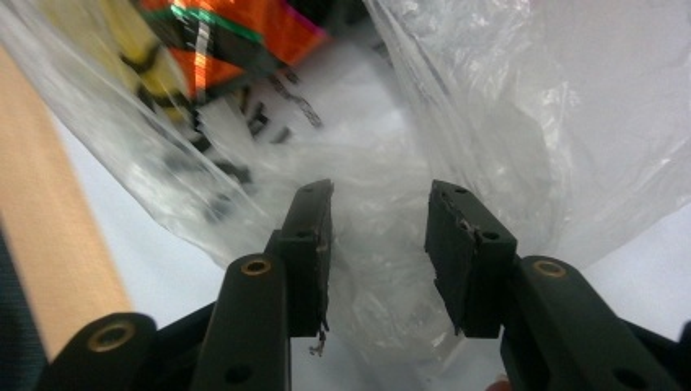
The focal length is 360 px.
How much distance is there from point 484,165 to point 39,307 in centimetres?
16.2

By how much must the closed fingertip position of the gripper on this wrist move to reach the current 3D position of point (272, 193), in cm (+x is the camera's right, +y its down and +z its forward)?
(-3.2, -0.7, 0.3)

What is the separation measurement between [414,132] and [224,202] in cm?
7.5

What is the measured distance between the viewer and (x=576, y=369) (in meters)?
0.048

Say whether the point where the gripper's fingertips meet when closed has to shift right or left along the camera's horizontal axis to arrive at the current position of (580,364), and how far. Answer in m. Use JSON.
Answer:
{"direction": "right", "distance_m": 0.023}

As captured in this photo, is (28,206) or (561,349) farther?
(28,206)

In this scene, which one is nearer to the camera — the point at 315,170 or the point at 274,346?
the point at 274,346

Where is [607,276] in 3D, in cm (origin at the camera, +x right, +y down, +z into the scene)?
(10.0, 3.1, 13.4)

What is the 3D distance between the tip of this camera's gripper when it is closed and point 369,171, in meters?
0.022

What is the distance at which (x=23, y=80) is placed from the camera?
0.392 ft

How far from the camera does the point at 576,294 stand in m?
0.062

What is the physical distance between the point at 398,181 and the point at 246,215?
0.180 ft

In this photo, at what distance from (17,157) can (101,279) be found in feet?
0.190

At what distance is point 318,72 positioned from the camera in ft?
0.448

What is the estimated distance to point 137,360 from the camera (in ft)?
0.168

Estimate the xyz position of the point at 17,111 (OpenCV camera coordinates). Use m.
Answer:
(-0.107, -0.027, 0.115)

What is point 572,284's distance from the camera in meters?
0.065

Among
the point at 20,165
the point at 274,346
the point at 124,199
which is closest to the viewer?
the point at 274,346

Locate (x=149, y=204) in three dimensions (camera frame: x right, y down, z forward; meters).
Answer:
(-0.057, 0.003, 0.103)

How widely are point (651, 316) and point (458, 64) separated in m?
0.125

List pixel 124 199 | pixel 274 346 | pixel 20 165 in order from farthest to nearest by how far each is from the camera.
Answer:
pixel 20 165 → pixel 124 199 → pixel 274 346

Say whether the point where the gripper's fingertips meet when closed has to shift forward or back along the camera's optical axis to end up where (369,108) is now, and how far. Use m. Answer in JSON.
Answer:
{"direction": "forward", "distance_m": 0.025}

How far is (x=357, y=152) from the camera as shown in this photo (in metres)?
0.129

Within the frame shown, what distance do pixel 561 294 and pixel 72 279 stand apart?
0.138m

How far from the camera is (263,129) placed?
0.415 ft

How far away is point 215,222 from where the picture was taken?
0.104 m

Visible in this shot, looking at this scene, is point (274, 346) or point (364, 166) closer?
point (274, 346)
